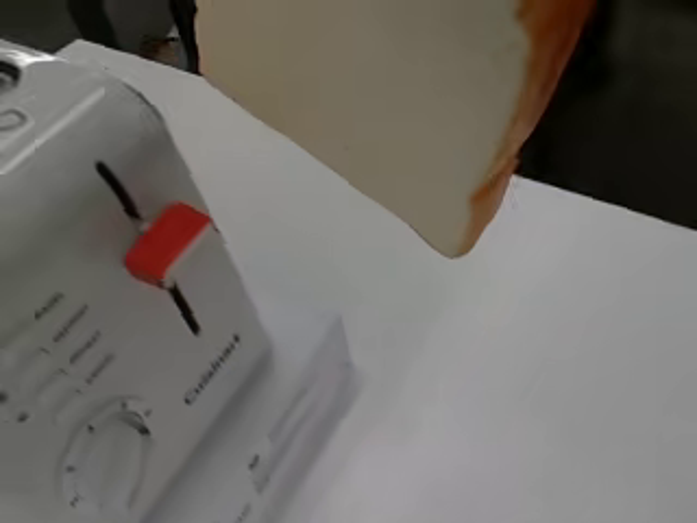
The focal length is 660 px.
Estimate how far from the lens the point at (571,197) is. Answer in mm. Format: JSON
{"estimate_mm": 512}
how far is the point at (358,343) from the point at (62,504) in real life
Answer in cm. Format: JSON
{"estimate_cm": 21.9}
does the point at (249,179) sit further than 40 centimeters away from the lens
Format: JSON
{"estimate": true}
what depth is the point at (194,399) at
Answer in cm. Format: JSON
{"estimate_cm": 32.6}
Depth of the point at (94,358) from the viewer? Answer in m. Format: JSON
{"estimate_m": 0.263}
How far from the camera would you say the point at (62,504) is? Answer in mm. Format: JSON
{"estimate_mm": 273}
